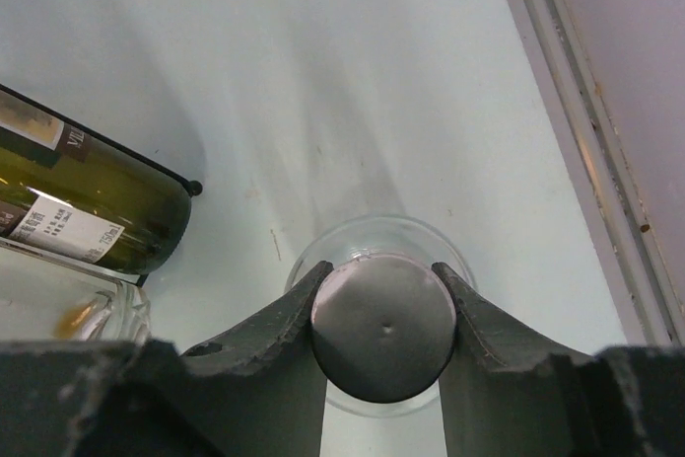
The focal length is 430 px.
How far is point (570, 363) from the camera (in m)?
0.040
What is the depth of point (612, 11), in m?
0.370
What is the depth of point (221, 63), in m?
0.357
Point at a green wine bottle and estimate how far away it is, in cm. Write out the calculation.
Location: (59, 192)
Opposite edges: (27, 243), (83, 131)
Span in pixels = sqrt((83 - 27)^2 + (243 - 131)^2) = 125 px
Real span ≈ 7.1 cm
Distance from the camera = focal length * real span / span in pixels = 430 * 7.1 / 125 = 24.4 cm
